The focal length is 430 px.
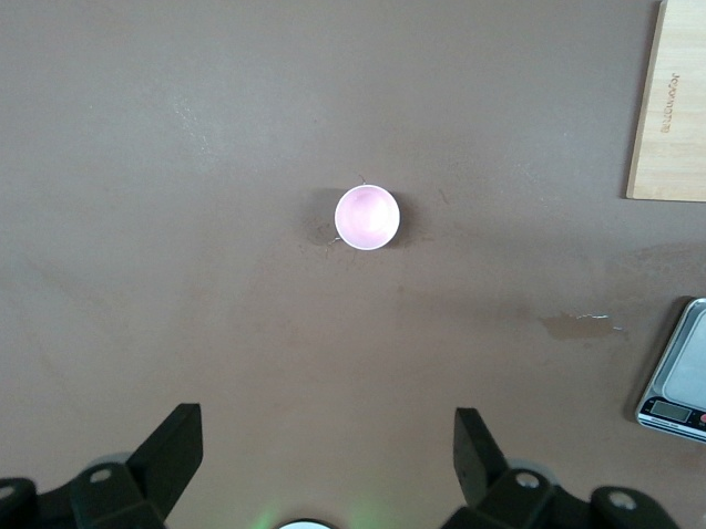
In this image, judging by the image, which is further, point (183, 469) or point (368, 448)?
point (368, 448)

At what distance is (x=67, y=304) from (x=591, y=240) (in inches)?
29.90

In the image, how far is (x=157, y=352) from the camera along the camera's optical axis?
644 millimetres

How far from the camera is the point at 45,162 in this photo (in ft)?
1.942

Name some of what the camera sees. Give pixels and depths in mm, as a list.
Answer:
- cup (366,216): 558 mm

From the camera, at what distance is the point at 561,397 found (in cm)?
63.5

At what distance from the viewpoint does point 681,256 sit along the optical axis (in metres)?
0.586

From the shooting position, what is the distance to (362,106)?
1.848 feet

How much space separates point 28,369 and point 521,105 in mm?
814

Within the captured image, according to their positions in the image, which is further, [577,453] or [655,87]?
[577,453]

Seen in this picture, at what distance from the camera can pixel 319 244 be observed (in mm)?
602

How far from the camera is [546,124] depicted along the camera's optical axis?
55.8 cm

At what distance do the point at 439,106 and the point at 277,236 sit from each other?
277 mm

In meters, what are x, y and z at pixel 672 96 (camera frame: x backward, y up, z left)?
(-0.537, 0.212, -0.402)

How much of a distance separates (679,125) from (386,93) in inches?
14.83

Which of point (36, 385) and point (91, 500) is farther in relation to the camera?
point (36, 385)

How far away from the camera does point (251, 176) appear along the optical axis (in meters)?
0.586

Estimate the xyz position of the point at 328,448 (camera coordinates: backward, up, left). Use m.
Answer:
(-0.666, -0.289, 0.038)
